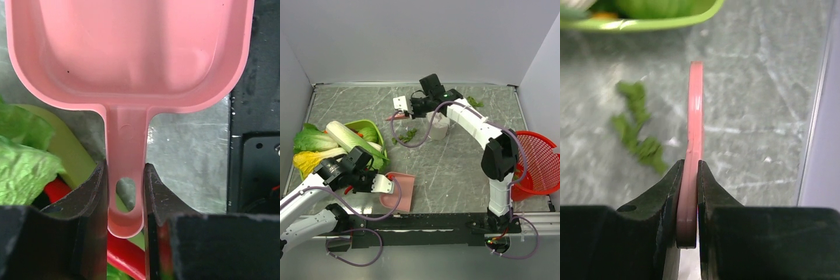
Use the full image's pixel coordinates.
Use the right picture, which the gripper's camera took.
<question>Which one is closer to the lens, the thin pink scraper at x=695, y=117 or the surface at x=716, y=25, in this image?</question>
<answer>The thin pink scraper at x=695, y=117</answer>
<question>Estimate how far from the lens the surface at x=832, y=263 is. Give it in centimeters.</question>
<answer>2.9 centimeters</answer>
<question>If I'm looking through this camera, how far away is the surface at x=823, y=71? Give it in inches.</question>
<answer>19.3 inches</answer>
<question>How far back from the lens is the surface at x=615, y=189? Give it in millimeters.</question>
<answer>313 millimeters</answer>
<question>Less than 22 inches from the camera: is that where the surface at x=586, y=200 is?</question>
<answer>Yes</answer>
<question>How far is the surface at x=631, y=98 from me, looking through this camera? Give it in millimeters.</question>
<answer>310 millimeters</answer>
